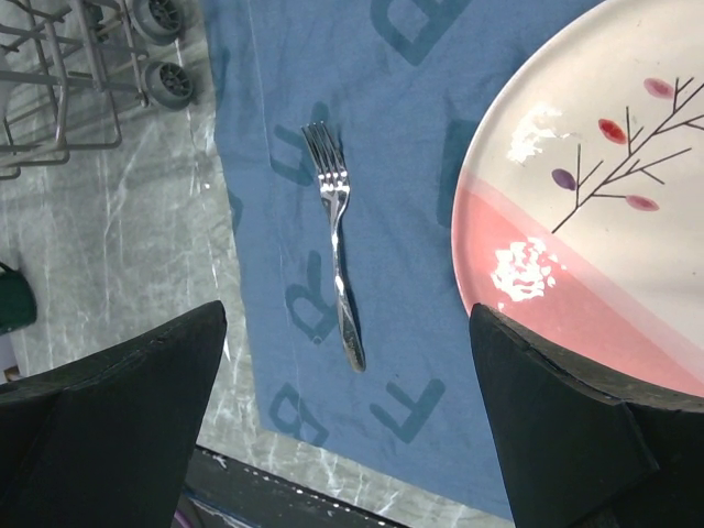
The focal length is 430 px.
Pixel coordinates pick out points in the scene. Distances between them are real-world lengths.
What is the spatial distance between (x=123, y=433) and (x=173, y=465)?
0.094 ft

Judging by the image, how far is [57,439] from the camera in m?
0.070

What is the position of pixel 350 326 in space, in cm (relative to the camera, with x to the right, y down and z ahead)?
(-0.7, 4.3, 28.8)

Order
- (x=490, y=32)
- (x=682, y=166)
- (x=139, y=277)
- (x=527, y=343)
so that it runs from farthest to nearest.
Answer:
1. (x=139, y=277)
2. (x=490, y=32)
3. (x=682, y=166)
4. (x=527, y=343)

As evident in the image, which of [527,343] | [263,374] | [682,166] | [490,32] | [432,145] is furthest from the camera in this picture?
[263,374]

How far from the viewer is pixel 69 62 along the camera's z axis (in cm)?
40.8

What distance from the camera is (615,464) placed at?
0.064 meters

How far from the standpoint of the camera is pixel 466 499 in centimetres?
27.4

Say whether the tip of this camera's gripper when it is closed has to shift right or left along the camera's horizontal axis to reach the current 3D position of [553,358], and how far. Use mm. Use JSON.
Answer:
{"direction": "right", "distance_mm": 48}

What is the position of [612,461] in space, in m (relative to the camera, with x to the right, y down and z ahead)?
(0.038, 0.030, 0.065)

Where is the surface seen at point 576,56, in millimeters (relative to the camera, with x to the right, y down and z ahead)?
(94, -89, 186)

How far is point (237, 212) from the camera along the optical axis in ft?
1.075

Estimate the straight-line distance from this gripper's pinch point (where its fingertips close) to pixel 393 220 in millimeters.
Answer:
117

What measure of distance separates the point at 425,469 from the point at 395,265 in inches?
5.48

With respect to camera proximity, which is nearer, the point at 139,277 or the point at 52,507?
the point at 52,507

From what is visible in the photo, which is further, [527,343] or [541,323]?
[541,323]

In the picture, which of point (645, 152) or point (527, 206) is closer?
point (645, 152)

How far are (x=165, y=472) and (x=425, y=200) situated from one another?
0.182m

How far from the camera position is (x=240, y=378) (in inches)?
14.79

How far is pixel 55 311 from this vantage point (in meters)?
0.547

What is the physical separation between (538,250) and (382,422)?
16.1cm

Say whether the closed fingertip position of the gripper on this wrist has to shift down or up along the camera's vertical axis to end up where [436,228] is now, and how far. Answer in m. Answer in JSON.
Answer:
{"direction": "up", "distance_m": 0.037}

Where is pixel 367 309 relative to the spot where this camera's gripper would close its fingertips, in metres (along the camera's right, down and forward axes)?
(0.010, 0.013, 0.132)

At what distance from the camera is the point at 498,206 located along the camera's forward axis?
21.8 centimetres

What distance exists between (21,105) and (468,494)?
58.8cm

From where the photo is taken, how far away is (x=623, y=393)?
0.073m

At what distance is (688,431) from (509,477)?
70 mm
